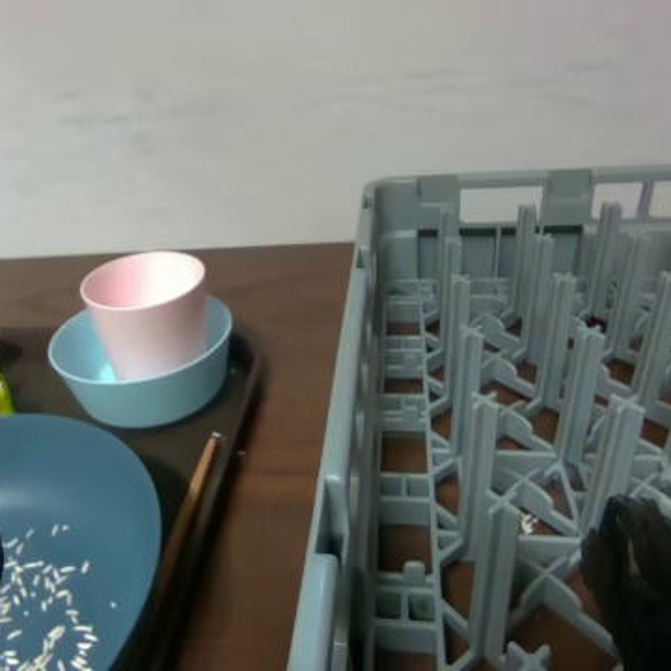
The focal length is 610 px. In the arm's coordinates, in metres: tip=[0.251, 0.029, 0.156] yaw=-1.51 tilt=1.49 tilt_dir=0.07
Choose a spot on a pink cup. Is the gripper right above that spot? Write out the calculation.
Pink cup: at (131, 314)
Spot straight below the gripper: below the image
Error right in the image ≈ -0.098 m
Error up in the image ≈ 0.236 m
Image right, in the arm's axes = (cos(yaw), sin(yaw)) = (cos(-1.51), sin(-1.51)) = (0.061, -0.998)
Image up, in the arm's axes = (-sin(yaw), cos(yaw)) = (0.998, 0.061)
Move = error right * image right + error up * image up = -0.098 * (0.061, -0.998) + 0.236 * (0.998, 0.061) = (0.230, 0.112) m
Goal = tip + move = (0.251, 0.029) + (0.230, 0.112) = (0.481, 0.141) m
Length of the move = sqrt(0.230^2 + 0.112^2) = 0.256 m
Lined up (within 0.02 m)? 0.256 >= 0.02, so no
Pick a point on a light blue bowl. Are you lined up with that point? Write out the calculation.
Light blue bowl: at (151, 401)
Spot straight below the gripper: below the image
Error right in the image ≈ -0.097 m
Error up in the image ≈ 0.229 m
Image right, in the arm's axes = (cos(yaw), sin(yaw)) = (cos(-1.51), sin(-1.51)) = (0.061, -0.998)
Image up, in the arm's axes = (-sin(yaw), cos(yaw)) = (0.998, 0.061)
Move = error right * image right + error up * image up = -0.097 * (0.061, -0.998) + 0.229 * (0.998, 0.061) = (0.223, 0.111) m
Goal = tip + move = (0.251, 0.029) + (0.223, 0.111) = (0.474, 0.140) m
Length of the move = sqrt(0.223^2 + 0.111^2) = 0.249 m
Lined up (within 0.02 m)? 0.249 >= 0.02, so no
